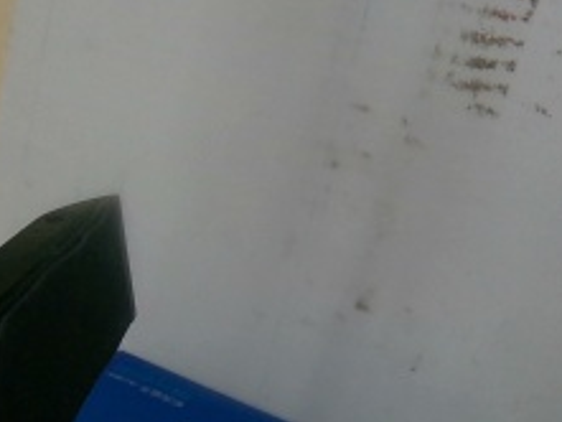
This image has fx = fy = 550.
Input: Farther one, pixel (x=11, y=349) or pixel (x=359, y=240)?
(A) pixel (x=359, y=240)
(B) pixel (x=11, y=349)
Output: A
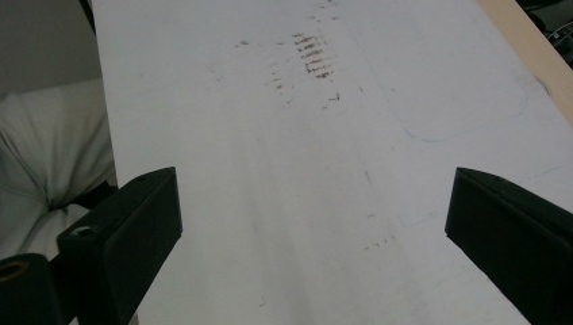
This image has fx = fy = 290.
Input: Farther one, pixel (x=188, y=241) or pixel (x=73, y=155)?
(A) pixel (x=73, y=155)
(B) pixel (x=188, y=241)
Output: A
